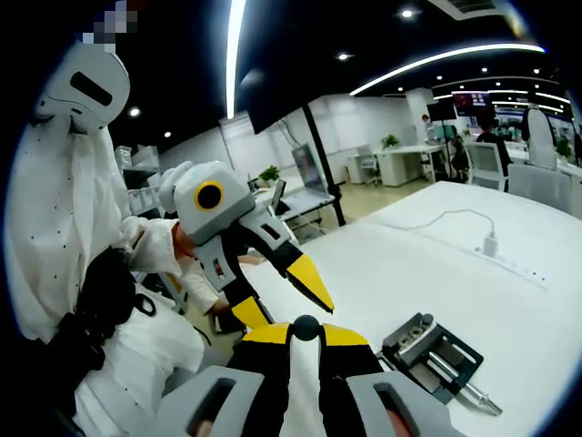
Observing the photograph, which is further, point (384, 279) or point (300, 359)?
point (384, 279)

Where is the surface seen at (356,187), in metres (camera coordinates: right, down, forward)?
(1.383, -1.104, 4.525)

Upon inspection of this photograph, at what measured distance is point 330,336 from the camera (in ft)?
0.293

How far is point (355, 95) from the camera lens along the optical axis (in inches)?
174.31

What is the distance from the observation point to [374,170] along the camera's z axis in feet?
13.415

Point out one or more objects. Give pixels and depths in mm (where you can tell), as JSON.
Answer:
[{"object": "dark rubber stopper", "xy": [306, 326]}, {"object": "vise", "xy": [427, 351], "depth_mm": 190}]

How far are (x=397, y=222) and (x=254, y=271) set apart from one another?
1.795 feet

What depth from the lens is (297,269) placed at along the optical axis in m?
0.149

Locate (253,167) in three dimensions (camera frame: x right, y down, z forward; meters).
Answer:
(-1.121, -1.535, 4.294)

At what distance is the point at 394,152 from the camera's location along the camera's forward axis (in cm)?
319.5

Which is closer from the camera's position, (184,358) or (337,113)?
(184,358)

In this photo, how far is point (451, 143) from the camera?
2867mm

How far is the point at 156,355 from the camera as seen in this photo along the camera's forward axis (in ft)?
0.437

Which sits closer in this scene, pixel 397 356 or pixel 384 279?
pixel 397 356

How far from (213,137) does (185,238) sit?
4.670m

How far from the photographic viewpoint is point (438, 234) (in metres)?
0.492

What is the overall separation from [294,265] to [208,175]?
0.105 m

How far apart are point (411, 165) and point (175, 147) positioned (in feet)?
17.790
